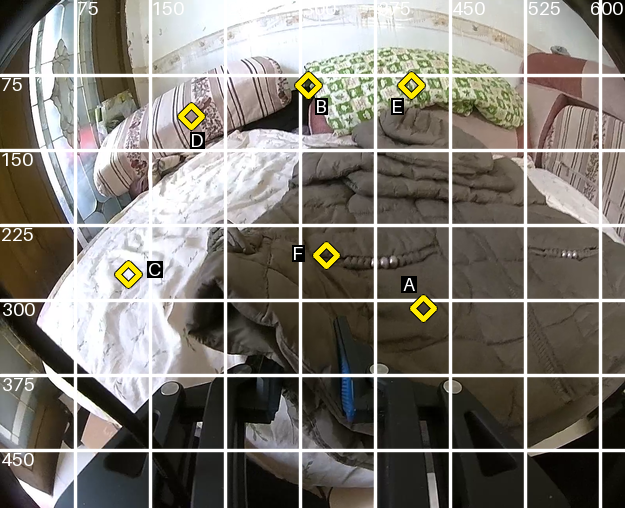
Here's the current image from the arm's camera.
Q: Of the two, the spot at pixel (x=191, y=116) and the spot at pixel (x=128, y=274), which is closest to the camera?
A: That would be the spot at pixel (x=128, y=274).
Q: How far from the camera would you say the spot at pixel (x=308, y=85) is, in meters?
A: The depth is 0.798 metres.
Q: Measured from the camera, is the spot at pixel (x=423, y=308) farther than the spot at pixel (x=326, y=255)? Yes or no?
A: No
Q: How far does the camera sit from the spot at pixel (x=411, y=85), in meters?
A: About 0.504 metres from the camera.
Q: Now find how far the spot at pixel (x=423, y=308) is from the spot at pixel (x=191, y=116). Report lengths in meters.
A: Just about 0.784 metres.
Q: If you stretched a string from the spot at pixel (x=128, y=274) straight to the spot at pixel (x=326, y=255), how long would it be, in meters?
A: Approximately 0.288 metres.
